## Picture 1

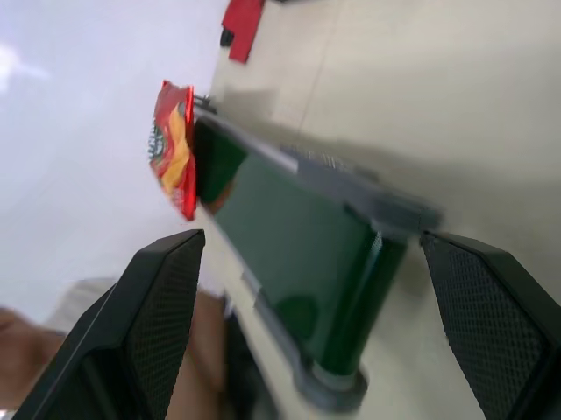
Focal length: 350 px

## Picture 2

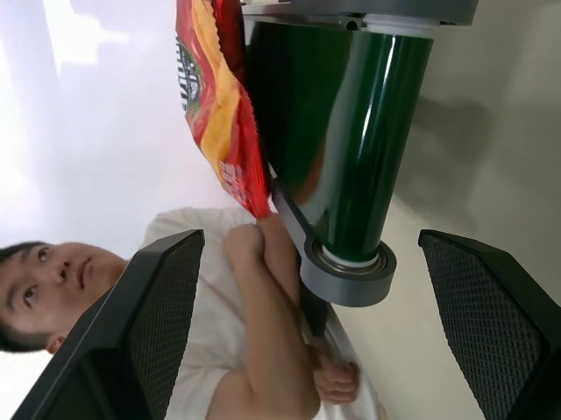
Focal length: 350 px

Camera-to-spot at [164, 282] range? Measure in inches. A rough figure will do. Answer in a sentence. In camera coordinates, the spot at [164, 282] has a depth of 3 inches.
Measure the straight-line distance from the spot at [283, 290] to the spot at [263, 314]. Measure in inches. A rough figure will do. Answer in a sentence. The direct distance between the spot at [283, 290] and the spot at [263, 314] works out to 3 inches.
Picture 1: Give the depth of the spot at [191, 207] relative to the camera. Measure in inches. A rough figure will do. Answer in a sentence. The estimated depth of the spot at [191, 207] from the camera is 16 inches.
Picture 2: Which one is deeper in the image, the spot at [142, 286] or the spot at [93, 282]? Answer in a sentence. Depth comparison of the spot at [93, 282] and the spot at [142, 286]: the farther is the spot at [93, 282].
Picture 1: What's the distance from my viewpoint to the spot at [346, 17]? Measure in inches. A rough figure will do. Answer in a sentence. The picture puts the spot at [346, 17] at a depth of 13 inches.
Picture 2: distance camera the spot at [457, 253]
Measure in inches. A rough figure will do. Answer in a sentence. The camera sees the spot at [457, 253] at a depth of 3 inches.
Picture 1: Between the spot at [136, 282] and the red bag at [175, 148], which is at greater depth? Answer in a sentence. Of the spot at [136, 282] and the red bag at [175, 148], the one sitting further away is the red bag at [175, 148].
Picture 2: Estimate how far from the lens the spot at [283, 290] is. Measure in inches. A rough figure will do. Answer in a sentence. The spot at [283, 290] has a depth from the camera of 23 inches.
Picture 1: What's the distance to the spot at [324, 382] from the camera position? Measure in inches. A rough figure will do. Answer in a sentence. From where the picture was taken, the spot at [324, 382] is about 6 inches away.
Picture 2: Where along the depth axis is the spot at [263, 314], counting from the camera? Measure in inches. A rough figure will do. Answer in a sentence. The spot at [263, 314] sits 21 inches from the camera.
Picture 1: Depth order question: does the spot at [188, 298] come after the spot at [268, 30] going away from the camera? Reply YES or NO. NO
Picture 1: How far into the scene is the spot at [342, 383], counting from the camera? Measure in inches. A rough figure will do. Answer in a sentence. The depth at the spot at [342, 383] is 6 inches.
